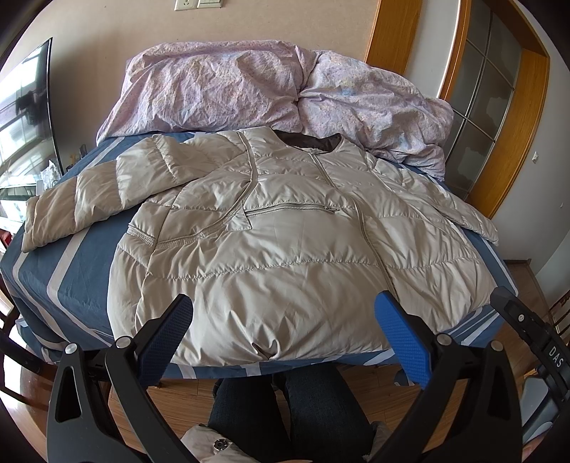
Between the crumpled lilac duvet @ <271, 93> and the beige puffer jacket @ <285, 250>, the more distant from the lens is the crumpled lilac duvet.
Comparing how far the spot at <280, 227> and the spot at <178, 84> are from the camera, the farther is the spot at <178, 84>.
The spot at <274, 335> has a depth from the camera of 0.15 m.
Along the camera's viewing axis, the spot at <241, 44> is 0.45 m out.
